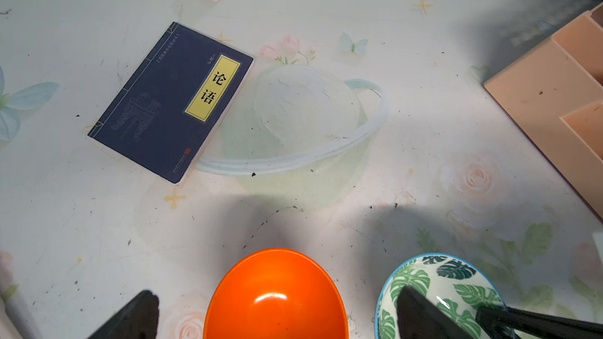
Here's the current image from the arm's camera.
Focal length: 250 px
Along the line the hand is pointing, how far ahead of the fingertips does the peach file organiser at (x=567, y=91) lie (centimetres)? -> ~21.2 centimetres
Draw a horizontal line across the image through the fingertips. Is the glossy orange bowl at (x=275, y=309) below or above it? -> Below
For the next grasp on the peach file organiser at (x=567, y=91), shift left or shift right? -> Right
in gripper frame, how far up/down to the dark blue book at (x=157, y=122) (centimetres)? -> Down by 2.2 centimetres
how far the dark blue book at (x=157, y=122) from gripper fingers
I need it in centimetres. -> ~26.3 centimetres
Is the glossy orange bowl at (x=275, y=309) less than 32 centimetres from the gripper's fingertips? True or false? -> True
